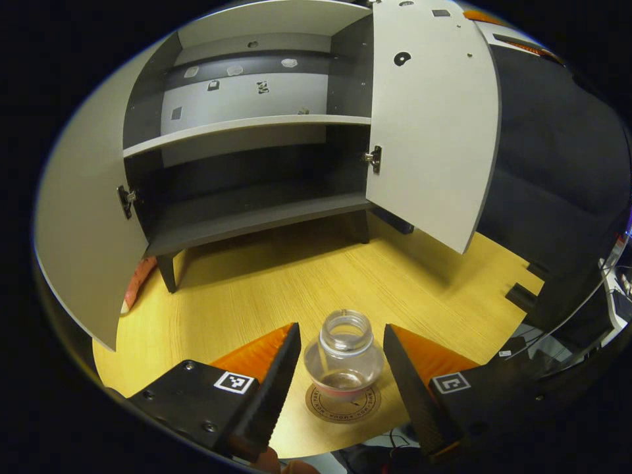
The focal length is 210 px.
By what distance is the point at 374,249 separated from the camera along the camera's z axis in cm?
41.9

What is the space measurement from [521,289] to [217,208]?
631 millimetres

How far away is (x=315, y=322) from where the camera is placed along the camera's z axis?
0.910 feet

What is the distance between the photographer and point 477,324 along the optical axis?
22.4 centimetres

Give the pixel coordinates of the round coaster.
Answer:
(343, 407)

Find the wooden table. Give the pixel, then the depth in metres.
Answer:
[292, 276], 0.368 metres

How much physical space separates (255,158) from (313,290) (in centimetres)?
41.8

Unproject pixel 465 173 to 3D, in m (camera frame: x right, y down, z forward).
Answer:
(0.163, -0.083, 0.182)

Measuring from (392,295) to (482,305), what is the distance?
16.6 cm

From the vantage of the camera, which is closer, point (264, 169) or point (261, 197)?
point (261, 197)

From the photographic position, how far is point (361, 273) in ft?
1.18

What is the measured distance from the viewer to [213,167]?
486 millimetres

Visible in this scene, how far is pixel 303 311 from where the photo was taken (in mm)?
297

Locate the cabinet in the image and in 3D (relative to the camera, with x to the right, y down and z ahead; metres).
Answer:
(239,126), at (-0.115, -0.179, 0.251)

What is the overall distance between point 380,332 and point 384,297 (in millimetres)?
70

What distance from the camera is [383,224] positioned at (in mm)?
504

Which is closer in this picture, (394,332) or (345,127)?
(394,332)

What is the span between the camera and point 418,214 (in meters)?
0.27

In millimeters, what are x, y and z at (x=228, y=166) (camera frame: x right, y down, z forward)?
(-238, -212, 501)

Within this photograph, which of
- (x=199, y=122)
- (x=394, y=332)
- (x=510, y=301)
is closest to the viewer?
(x=394, y=332)
